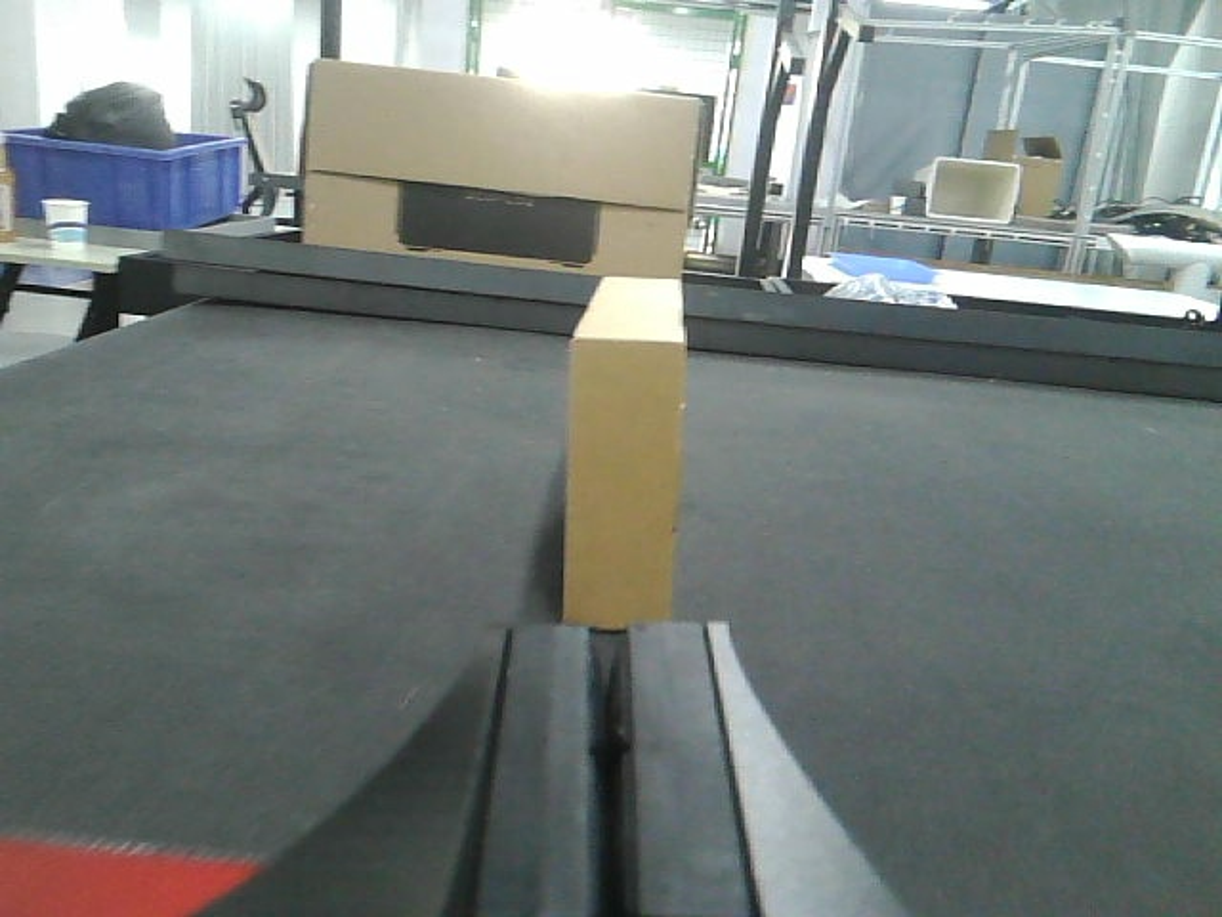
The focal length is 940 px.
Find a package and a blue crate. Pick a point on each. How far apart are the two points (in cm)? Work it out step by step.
Package: at (625, 461), depth ≈ 41.7 cm
Blue crate: at (134, 172), depth ≈ 176.5 cm
Offset in the image plane ≈ 99.8 cm
Depth offset = 176.5 − 41.7 = 134.8 cm
Distance = √(offset in the image plane² + depth offset²) = √(99.8² + 134.8²) = 167.7 cm
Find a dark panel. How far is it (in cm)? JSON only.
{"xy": [499, 224], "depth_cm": 111.7}
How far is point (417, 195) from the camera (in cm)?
111.7
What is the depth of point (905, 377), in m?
1.098
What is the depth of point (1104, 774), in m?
0.398
